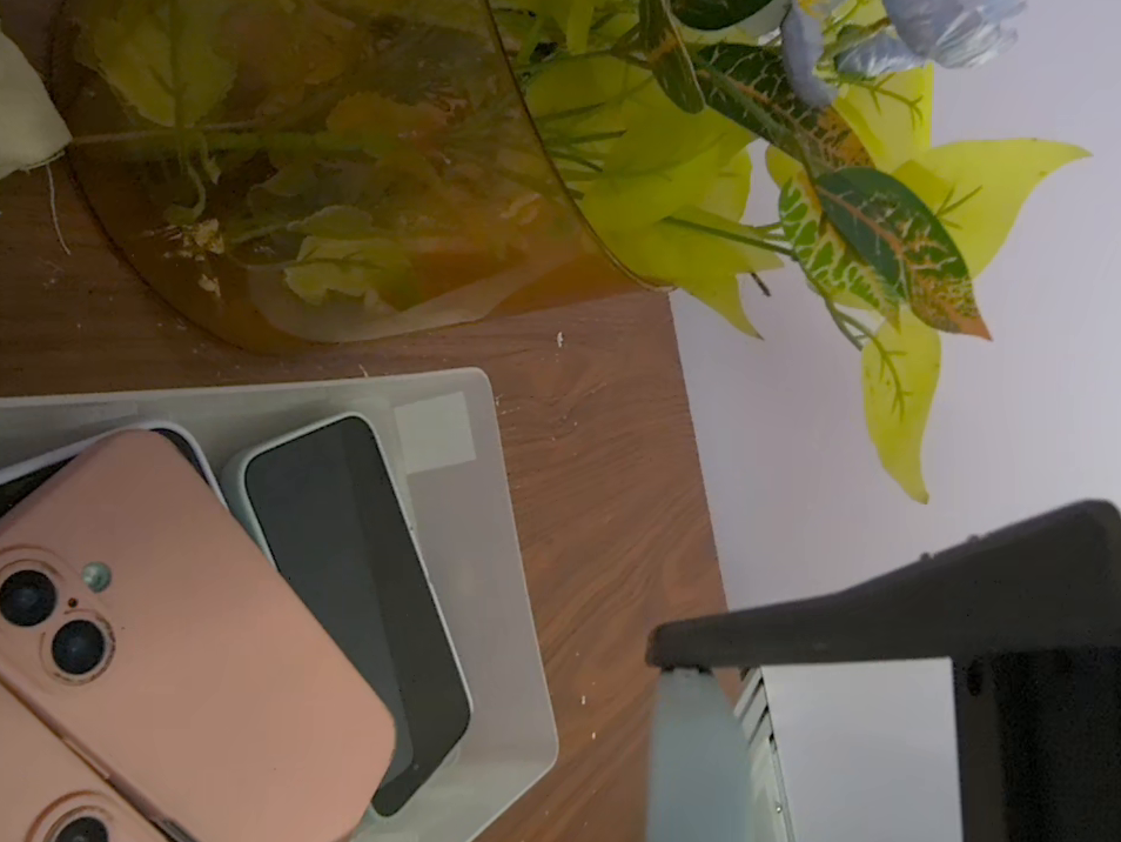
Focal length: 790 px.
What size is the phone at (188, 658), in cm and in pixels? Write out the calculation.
Real span ≈ 14.8 cm
Opposite edges: (20, 503), (361, 817)
Span in pixels = √((361 - 20)² + (817 - 503)²) = 464 px
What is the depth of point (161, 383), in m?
0.273
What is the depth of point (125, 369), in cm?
26.2
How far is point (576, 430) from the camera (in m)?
0.535
